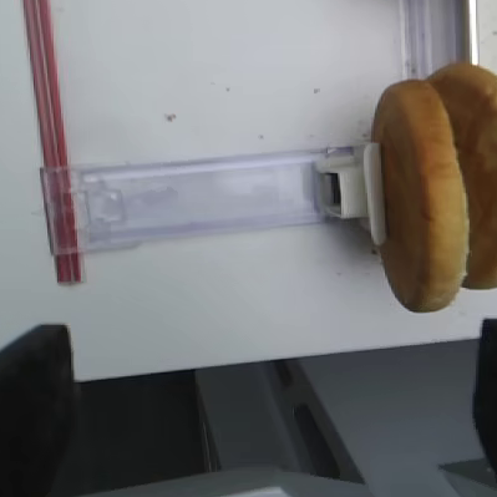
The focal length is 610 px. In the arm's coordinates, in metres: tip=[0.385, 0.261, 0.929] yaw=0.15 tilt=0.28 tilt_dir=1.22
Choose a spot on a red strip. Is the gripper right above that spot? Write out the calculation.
Red strip: at (52, 160)
Going straight down, the gripper lands at: (221, 239)
Gap right in the picture ~ -0.073 m
Gap up in the picture ~ 0.037 m
Picture right, in the arm's axes = (cos(yaw), sin(yaw)) = (cos(0.15), sin(0.15)) = (0.989, 0.149)
Picture up, in the arm's axes = (-sin(yaw), cos(yaw)) = (-0.149, 0.989)
Move = gap right * picture right + gap up * picture up = -0.073 * (0.989, 0.149) + 0.037 * (-0.149, 0.989) = (-0.078, 0.026) m
New position = tip + move = (0.385, 0.261) + (-0.078, 0.026) = (0.307, 0.287) m
Distance to move = sqrt((-0.078)**2 + 0.026**2) = 0.082 m
Lined up (within 0.02 m)? 0.082 >= 0.02, so no
